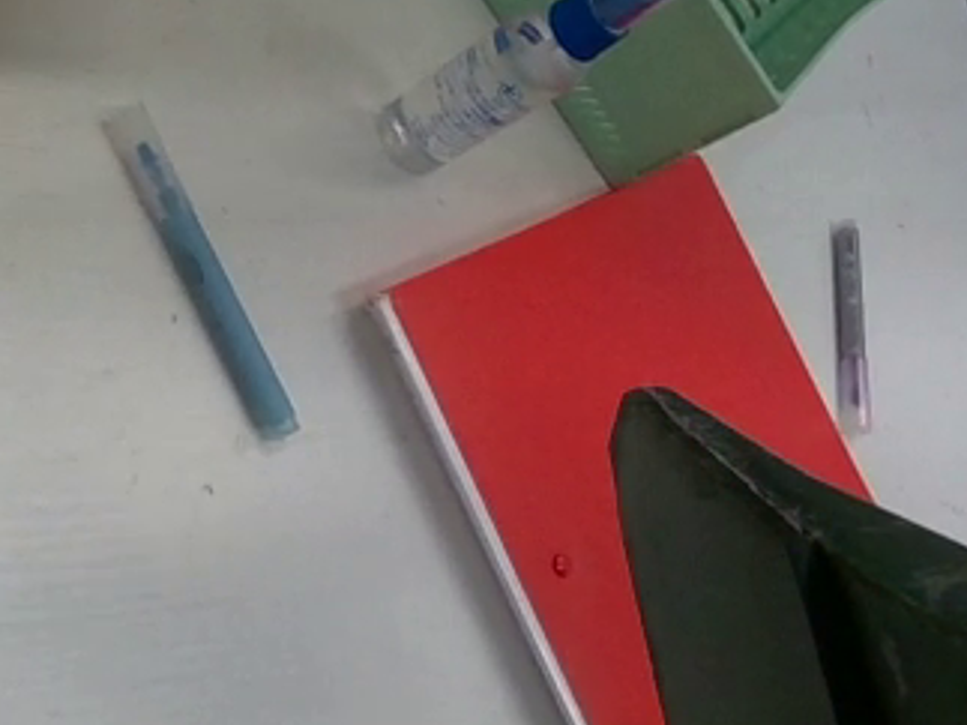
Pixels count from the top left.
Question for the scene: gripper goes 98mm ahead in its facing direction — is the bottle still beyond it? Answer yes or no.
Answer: yes
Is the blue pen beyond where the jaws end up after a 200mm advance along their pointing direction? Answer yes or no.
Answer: no
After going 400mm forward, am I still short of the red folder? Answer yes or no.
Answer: no
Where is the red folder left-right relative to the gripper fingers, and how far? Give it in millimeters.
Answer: The arm's lateral step to align the jaws with the red folder is 125mm right.
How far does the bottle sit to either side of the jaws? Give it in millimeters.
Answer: Measured left/right from the fingertips, the bottle sits 70mm right.
